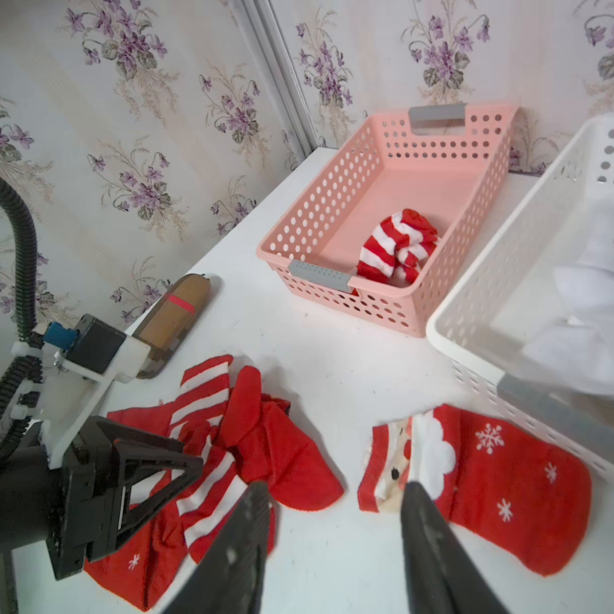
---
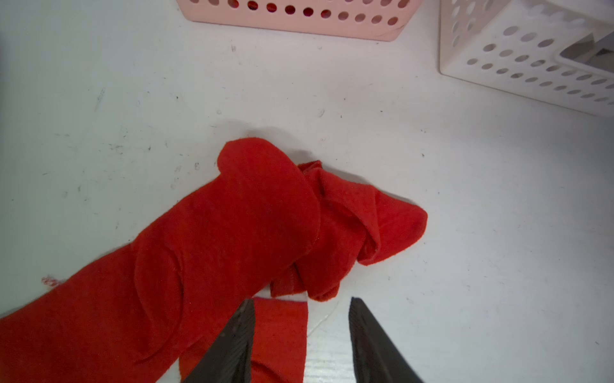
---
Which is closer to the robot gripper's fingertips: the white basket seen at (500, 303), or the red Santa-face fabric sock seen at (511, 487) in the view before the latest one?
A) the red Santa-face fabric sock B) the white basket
A
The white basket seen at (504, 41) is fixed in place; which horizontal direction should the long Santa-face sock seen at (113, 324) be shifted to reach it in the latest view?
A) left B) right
B
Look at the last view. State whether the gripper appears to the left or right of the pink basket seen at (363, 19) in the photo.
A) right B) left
B
